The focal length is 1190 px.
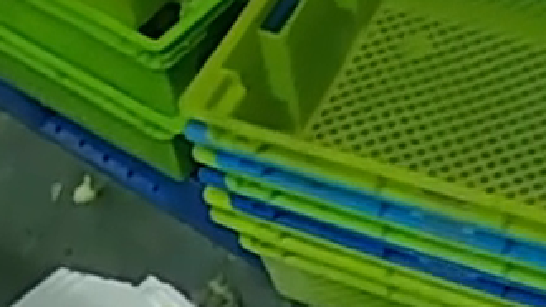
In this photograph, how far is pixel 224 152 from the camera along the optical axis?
1208mm

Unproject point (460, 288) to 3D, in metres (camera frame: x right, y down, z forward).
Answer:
(0.191, 0.137, 1.196)

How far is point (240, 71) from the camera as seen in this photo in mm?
1232

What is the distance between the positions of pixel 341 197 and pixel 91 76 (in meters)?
0.43

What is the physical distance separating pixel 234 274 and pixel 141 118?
270mm

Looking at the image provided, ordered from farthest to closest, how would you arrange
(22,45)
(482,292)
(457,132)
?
(22,45) → (457,132) → (482,292)

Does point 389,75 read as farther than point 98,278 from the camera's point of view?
No

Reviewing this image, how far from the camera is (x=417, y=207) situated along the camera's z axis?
112.2 cm

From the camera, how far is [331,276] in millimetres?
1296

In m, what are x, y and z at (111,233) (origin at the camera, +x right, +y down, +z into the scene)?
(-0.224, 0.112, 1.662)

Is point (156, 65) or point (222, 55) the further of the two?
point (156, 65)

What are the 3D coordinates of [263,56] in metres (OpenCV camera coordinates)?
(-0.009, -0.103, 1.270)

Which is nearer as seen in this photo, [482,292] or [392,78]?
[482,292]

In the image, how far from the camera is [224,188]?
4.162 ft

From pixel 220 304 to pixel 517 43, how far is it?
516 millimetres

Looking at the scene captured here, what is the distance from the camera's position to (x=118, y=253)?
161.3 centimetres

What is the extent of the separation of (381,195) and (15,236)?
0.79 meters

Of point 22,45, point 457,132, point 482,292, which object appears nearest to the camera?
point 482,292

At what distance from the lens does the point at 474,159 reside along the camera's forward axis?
4.342ft

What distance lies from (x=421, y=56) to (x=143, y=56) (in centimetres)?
32.5

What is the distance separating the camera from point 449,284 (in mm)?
1201

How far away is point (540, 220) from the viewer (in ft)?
3.42

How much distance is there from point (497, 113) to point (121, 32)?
432mm
